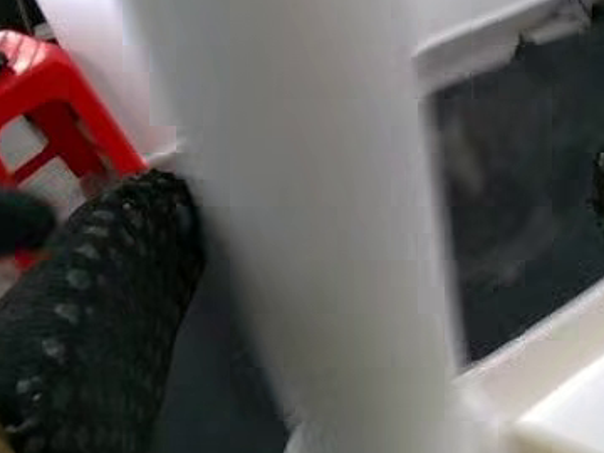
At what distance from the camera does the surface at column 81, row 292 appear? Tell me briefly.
The depth is 2.7 in.

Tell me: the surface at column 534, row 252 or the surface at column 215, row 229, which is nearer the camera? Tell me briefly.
The surface at column 215, row 229 sits closer.

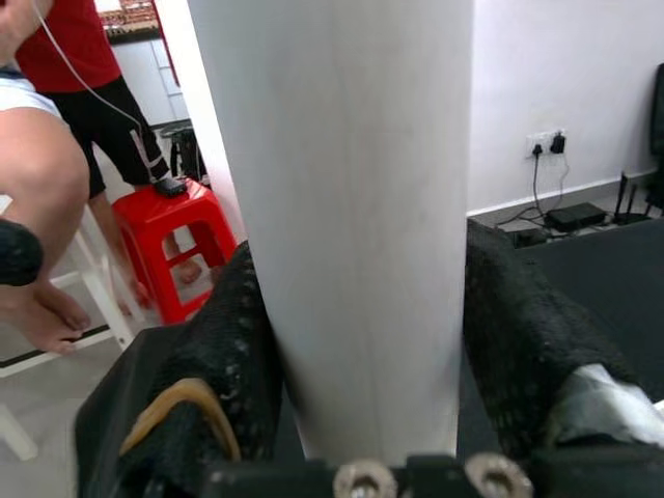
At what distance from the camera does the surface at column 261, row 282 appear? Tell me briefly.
The depth is 2.6 in.

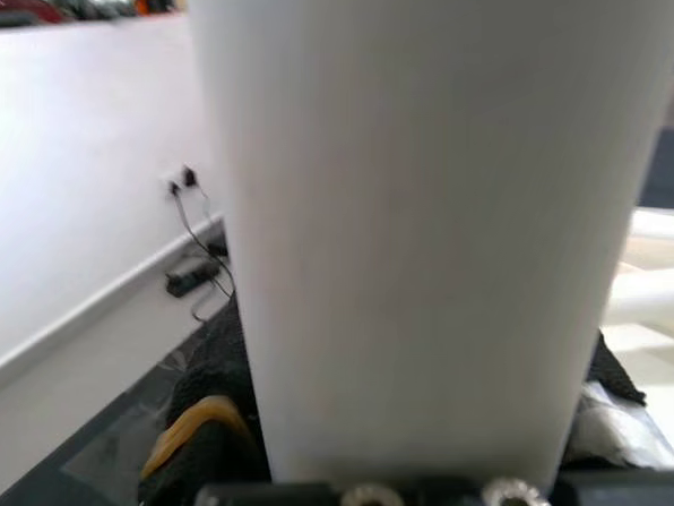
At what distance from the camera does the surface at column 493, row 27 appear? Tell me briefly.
The depth is 1.7 in.

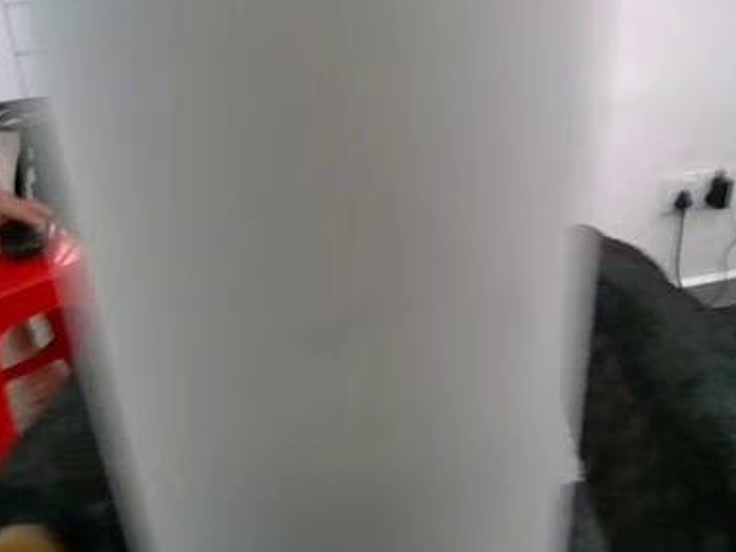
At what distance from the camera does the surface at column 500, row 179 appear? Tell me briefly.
The depth is 2.3 in.

